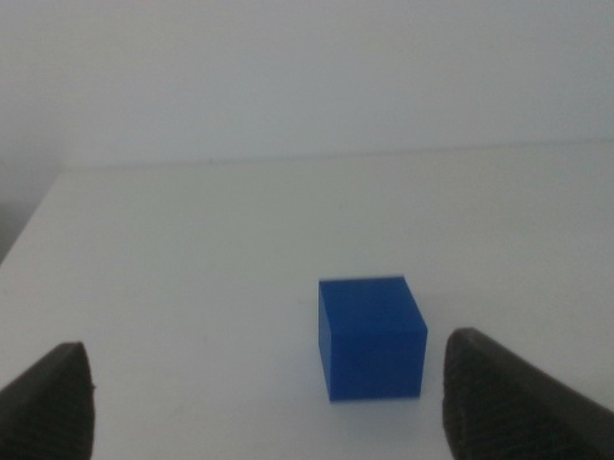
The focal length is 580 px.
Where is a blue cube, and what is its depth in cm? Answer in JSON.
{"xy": [372, 325], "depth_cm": 29.8}
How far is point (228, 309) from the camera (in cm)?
40.4
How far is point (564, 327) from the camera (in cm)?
36.7
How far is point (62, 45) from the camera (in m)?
0.57
